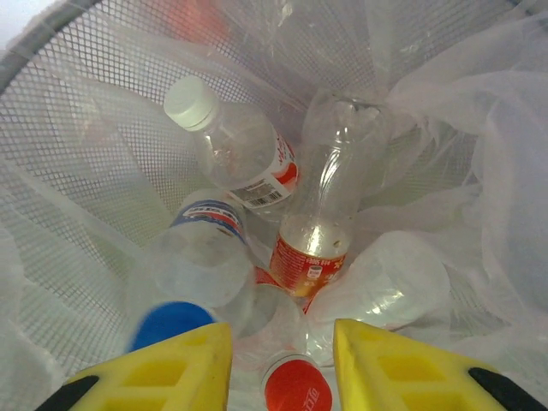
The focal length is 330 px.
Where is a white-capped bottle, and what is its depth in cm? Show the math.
Location: (244, 157)
Edge pixels: (166, 96), (293, 187)
Size in the image = √((293 - 166)² + (187 - 96)²) = 156 px
True size ≈ 10.4 cm
Distance from the camera = focal length × true size / size in the image = 330 × 10.4 / 156 = 22.0 cm
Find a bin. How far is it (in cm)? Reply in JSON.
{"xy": [73, 257], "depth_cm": 18.9}
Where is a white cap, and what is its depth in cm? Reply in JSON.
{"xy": [191, 103], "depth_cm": 17.8}
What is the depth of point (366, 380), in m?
0.06
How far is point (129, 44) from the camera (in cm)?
19.6
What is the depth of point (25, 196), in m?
0.17
